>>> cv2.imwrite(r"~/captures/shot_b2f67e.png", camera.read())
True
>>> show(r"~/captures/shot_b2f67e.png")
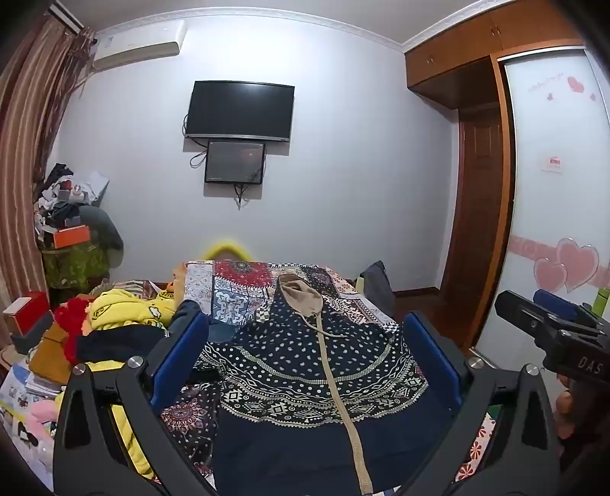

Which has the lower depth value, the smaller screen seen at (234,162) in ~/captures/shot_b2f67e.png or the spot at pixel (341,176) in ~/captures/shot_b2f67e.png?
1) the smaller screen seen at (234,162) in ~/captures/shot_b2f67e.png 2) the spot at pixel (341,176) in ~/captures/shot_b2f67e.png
1) the smaller screen seen at (234,162) in ~/captures/shot_b2f67e.png
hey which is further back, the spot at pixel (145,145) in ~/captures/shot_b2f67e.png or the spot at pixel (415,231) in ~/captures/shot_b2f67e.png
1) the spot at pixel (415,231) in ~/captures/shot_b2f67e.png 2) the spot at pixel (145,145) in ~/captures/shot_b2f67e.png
1) the spot at pixel (415,231) in ~/captures/shot_b2f67e.png
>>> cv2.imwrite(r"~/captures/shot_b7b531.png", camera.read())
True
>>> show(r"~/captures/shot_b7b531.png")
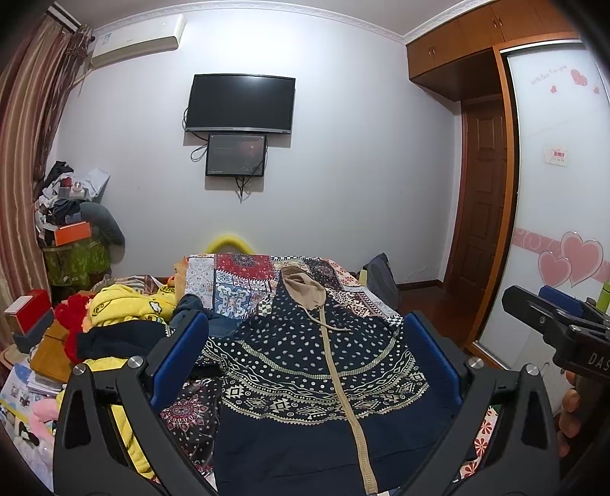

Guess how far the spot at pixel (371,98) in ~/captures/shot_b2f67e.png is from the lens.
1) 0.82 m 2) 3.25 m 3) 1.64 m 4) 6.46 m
3) 1.64 m
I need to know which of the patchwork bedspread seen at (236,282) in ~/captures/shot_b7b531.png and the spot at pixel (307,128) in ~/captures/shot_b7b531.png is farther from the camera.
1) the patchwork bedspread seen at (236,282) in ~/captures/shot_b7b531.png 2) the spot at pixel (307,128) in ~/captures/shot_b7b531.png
2) the spot at pixel (307,128) in ~/captures/shot_b7b531.png
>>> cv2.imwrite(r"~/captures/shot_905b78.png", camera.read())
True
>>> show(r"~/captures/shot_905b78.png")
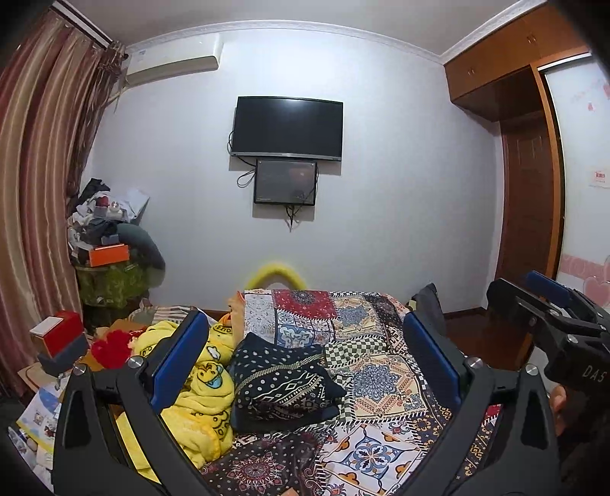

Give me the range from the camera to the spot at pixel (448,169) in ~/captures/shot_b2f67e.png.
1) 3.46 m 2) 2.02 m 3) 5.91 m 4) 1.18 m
2) 2.02 m
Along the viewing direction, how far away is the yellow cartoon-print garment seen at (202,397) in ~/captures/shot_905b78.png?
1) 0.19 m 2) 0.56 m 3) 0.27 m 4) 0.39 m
4) 0.39 m
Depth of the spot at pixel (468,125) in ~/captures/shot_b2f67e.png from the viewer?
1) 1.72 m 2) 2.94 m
1) 1.72 m
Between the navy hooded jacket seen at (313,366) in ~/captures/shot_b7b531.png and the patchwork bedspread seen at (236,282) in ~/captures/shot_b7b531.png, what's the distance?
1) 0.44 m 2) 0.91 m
1) 0.44 m
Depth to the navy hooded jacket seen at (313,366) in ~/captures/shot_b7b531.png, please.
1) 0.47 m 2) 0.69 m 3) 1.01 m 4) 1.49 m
1) 0.47 m
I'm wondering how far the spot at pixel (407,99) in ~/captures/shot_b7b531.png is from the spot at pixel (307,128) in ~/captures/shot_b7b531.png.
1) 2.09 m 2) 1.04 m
2) 1.04 m
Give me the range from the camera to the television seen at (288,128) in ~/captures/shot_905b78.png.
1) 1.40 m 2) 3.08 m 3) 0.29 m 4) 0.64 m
1) 1.40 m
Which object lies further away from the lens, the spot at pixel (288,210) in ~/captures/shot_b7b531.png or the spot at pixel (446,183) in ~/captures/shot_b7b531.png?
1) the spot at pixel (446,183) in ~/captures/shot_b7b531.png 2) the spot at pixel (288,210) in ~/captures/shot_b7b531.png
1) the spot at pixel (446,183) in ~/captures/shot_b7b531.png
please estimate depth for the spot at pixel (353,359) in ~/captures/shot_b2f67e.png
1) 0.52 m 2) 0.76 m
1) 0.52 m
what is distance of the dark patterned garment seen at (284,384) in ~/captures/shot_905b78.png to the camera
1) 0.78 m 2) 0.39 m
2) 0.39 m
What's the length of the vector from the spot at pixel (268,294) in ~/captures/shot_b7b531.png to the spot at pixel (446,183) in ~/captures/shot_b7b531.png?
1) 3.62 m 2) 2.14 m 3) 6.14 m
2) 2.14 m
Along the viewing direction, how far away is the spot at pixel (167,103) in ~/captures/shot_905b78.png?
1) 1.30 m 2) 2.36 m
1) 1.30 m
